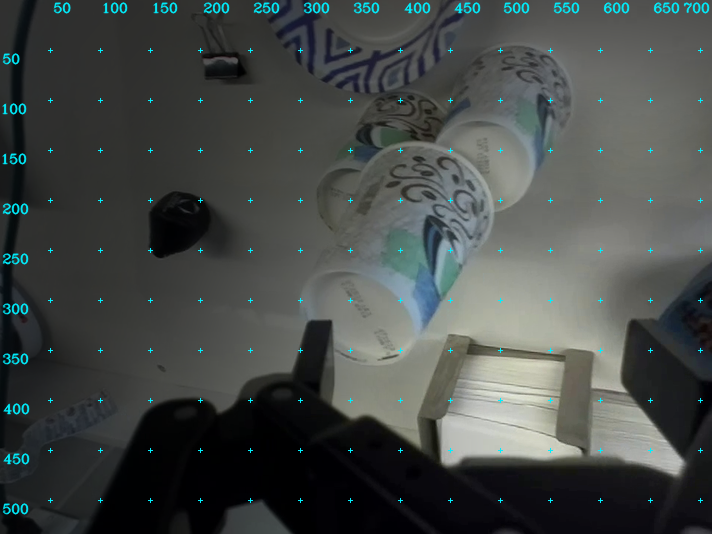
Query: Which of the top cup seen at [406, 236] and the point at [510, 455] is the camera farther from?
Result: the point at [510, 455]
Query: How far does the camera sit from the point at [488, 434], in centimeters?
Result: 47.6 cm
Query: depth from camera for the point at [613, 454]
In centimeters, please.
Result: 47.4 cm
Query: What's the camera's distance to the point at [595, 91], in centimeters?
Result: 37.5 cm
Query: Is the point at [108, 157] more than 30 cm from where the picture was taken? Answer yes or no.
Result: yes
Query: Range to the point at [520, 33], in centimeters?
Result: 37.0 cm
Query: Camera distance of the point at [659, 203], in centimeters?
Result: 40.4 cm
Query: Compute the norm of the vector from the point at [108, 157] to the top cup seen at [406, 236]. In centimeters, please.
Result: 44.4 cm
